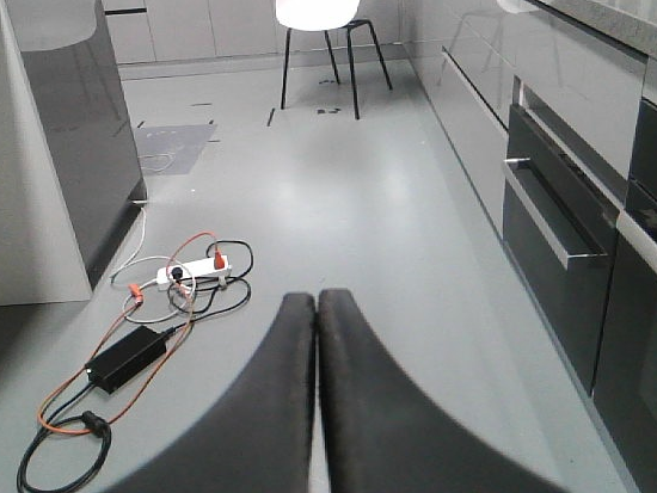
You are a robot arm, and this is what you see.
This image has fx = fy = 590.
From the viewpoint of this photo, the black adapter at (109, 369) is 137.5 centimeters away.
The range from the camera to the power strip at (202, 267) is 176.5 centimeters.
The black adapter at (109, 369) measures 9.1 centimeters across.
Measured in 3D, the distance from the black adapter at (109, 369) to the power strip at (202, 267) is 45.0 centimeters.
